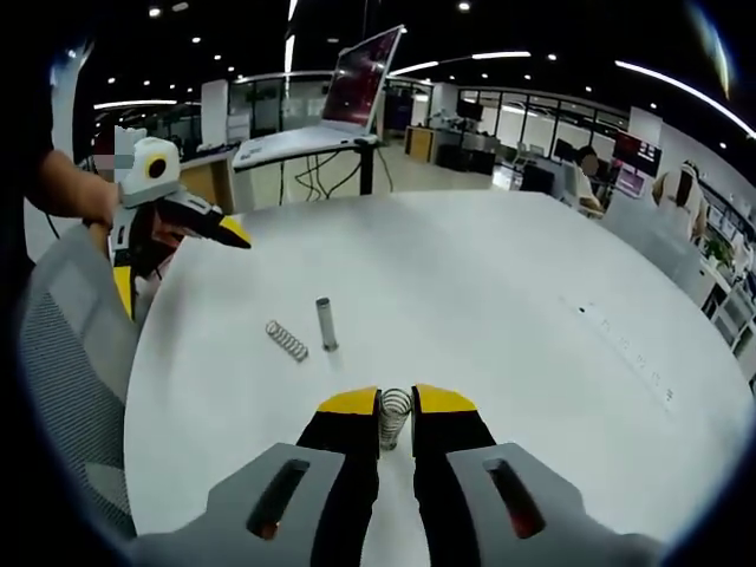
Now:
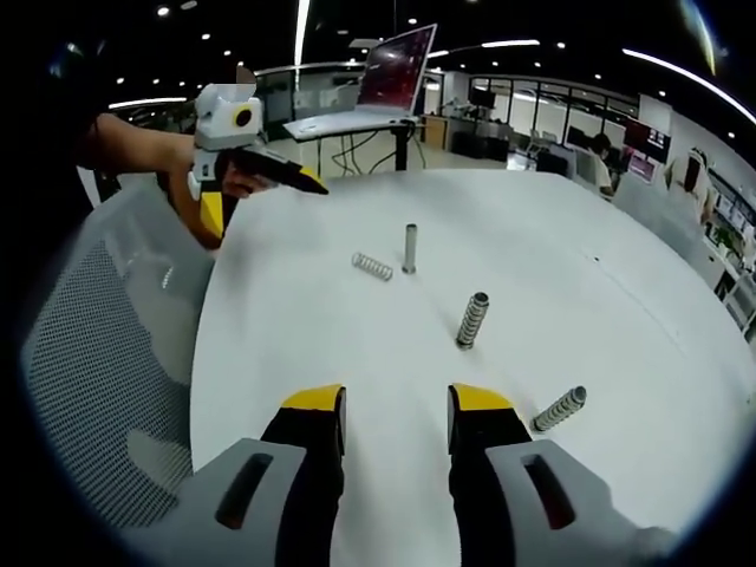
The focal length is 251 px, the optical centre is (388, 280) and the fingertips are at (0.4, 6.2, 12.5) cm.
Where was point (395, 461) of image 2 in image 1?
out of view
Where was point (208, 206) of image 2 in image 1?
[116, 282]
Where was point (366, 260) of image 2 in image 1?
[282, 332]
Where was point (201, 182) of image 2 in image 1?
[115, 251]
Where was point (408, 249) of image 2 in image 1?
[323, 327]
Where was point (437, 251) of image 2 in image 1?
[381, 304]
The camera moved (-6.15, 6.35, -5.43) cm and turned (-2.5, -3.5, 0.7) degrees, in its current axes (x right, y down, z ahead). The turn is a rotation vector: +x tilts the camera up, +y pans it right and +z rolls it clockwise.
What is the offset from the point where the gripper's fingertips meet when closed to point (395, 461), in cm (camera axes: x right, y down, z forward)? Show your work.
In image 1: out of view, so can't triangulate
Depth by eye ≈ 13.4 cm
Right of the camera ≈ 0.4 cm
Down from the camera ≈ 12.0 cm
Offset = (right, down, depth) − fingertips = (0.4, 12.0, 13.4) − (0.4, 6.2, 12.5) = (0.0, 5.8, 0.9) cm
Would the fingertips close on that exact spot? no
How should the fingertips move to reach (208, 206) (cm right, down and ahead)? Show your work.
In image 1: (116, 282)
Lens distortion: too large to triangulate
Depth by eye ≈ 18.2 cm
Right of the camera ≈ -16.8 cm
Down from the camera ≈ -6.9 cm
Offset = (right, down, depth) − fingertips = (-16.8, -6.9, 18.2) − (0.4, 6.2, 12.5) = (-17.2, -13.1, 5.7) cm
Would the fingertips close on that exact spot? no
